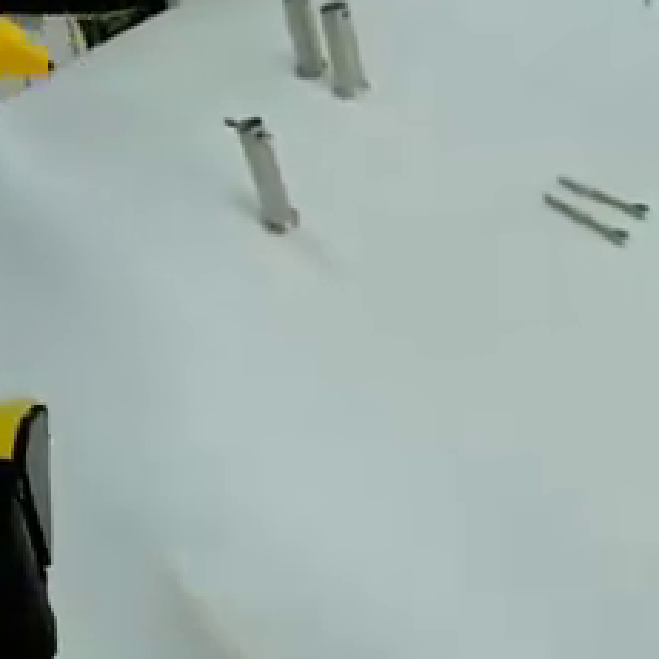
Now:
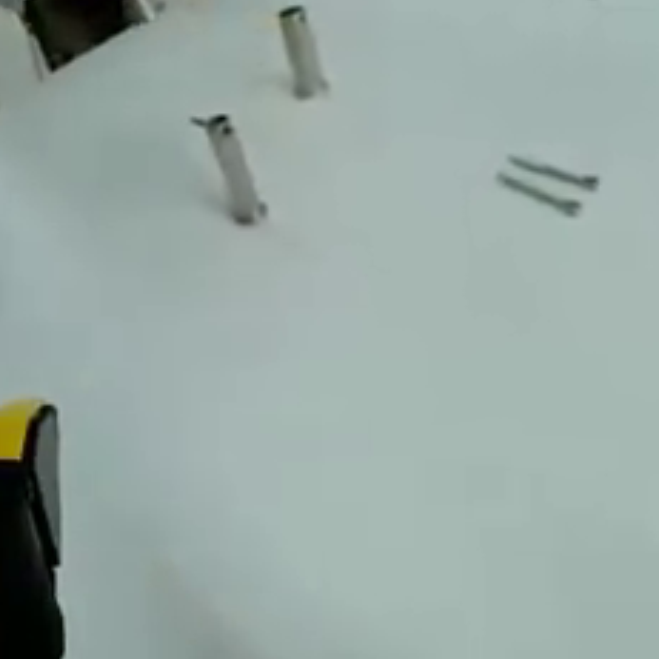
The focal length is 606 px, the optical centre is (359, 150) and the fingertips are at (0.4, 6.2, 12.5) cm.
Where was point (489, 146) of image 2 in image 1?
[534, 164]
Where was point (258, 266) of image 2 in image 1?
[285, 274]
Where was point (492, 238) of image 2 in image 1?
[532, 260]
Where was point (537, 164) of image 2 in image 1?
[587, 187]
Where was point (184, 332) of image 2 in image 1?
[206, 344]
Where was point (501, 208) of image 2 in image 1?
[545, 231]
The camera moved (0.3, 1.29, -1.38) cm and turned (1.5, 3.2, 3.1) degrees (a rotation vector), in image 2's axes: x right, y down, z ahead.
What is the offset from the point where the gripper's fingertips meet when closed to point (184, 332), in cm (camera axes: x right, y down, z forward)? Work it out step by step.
Same point in image 1: (206, 344)
Lens distortion: large, but it has little effect on this depth
With the camera's turn undone = (206, 344) rotated by (-1.5, -3.2, -3.1) degrees = (179, 374)
Disparity in y = 374 - 332 = 42 px
Pixels from centre = 374 - 150 = 224 px
Depth = (focal length × move down - pixels from centre × move ahead) / disparity = (606 × 1.29 - 224 × (-1.38)) / 42 = (781.74 - (-309.12)) / 42 = 1090.86 / 42 = 26.0 cm
Right of the camera ≈ -8.0 cm
Down from the camera ≈ 8.3 cm
From the fingertips = (right, down, depth) - fingertips = (-8.0, 8.3, 26.0) - (0.4, 6.2, 12.5) = (-8.4, 2.1, 13.5) cm
Between the fingers? no
